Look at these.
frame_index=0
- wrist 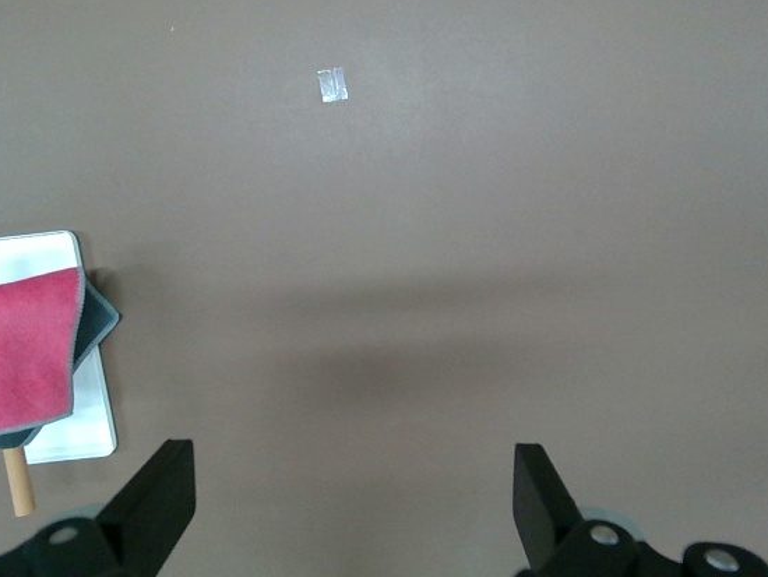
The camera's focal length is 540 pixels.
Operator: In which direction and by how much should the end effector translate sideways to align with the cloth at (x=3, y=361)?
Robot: 31.5 cm to the left
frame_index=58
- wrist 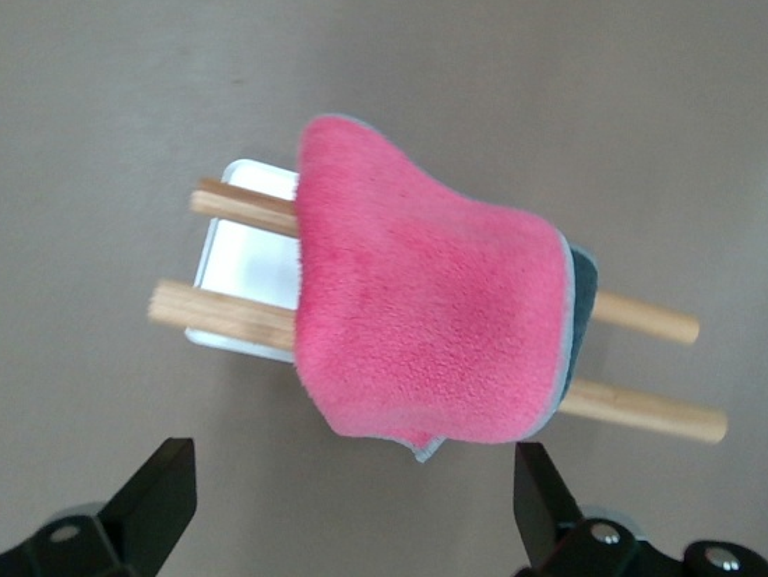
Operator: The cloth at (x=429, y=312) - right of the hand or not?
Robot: Yes
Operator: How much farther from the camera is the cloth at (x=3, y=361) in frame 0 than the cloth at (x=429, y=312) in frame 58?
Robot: 25.1 cm
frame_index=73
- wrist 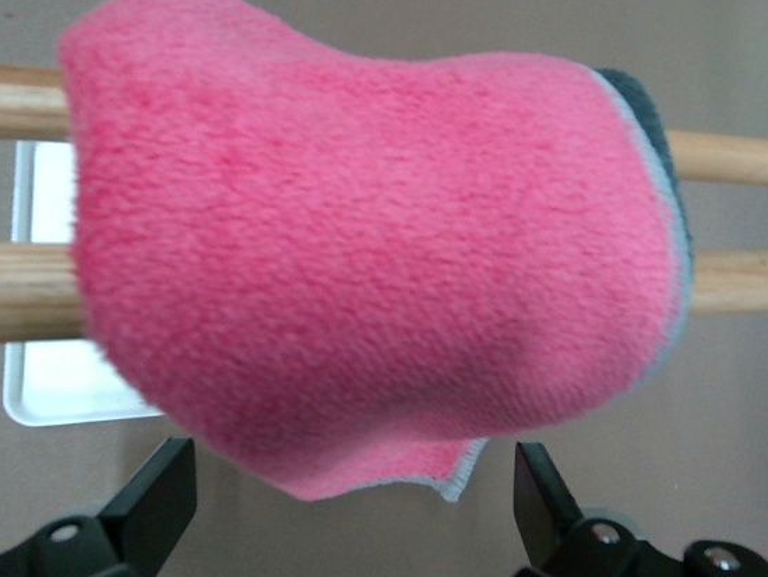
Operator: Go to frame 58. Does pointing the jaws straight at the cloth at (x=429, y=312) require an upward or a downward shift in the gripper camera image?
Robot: Up
